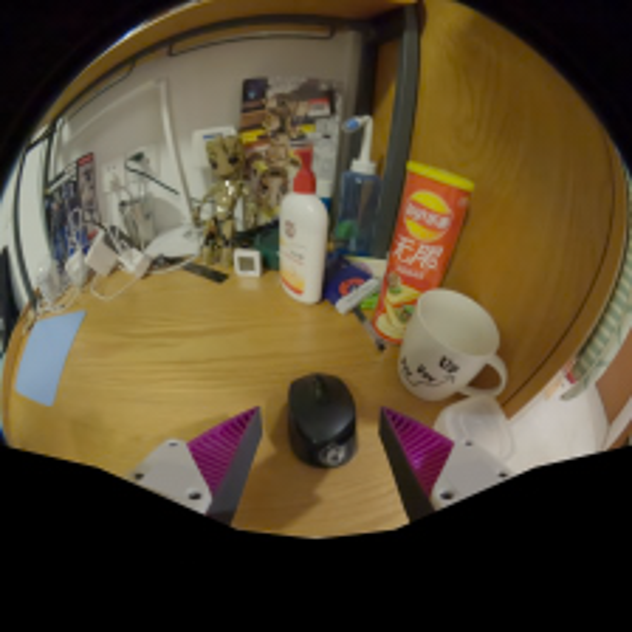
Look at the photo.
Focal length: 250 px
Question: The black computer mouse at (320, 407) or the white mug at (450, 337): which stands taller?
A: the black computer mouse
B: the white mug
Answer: B

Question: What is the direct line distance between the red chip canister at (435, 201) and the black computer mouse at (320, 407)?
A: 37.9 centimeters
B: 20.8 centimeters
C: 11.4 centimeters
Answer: B

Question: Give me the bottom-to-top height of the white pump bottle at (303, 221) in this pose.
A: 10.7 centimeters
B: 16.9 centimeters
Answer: B

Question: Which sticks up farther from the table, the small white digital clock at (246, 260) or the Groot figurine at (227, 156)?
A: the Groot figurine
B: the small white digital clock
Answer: A

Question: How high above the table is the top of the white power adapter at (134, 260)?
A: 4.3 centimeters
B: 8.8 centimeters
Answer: A

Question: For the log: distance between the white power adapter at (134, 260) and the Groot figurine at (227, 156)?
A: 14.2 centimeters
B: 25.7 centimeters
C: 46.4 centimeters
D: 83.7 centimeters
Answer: B

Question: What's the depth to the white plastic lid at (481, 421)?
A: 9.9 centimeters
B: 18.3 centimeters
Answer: B

